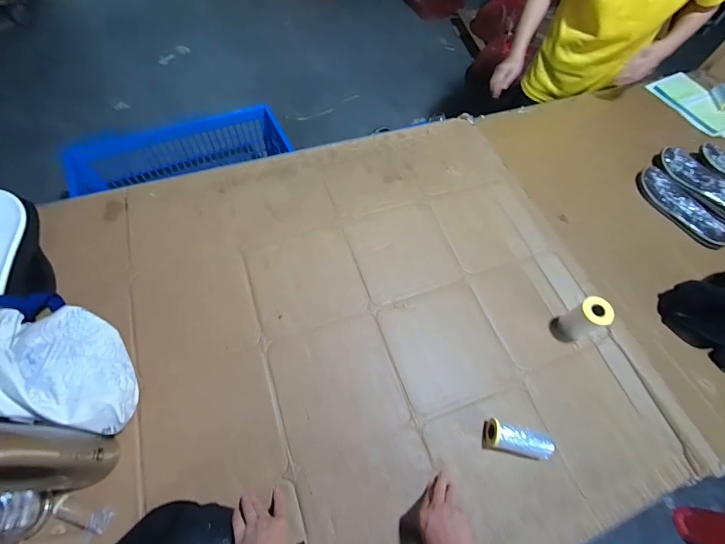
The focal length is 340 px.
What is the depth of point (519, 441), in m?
0.601
